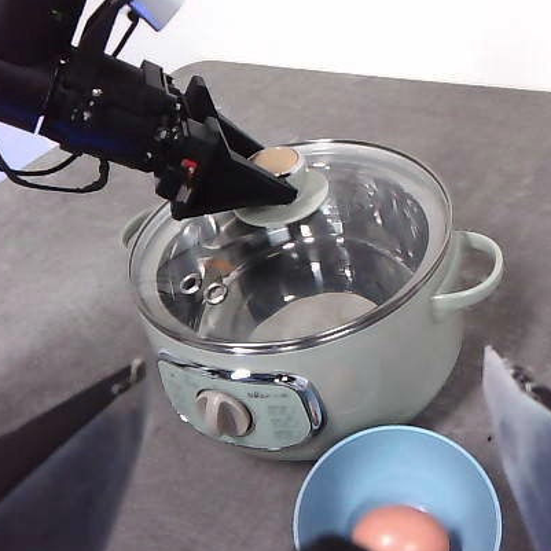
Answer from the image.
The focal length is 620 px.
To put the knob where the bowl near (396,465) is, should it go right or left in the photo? right
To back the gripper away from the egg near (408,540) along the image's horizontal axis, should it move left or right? left
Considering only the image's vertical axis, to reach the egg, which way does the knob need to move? down
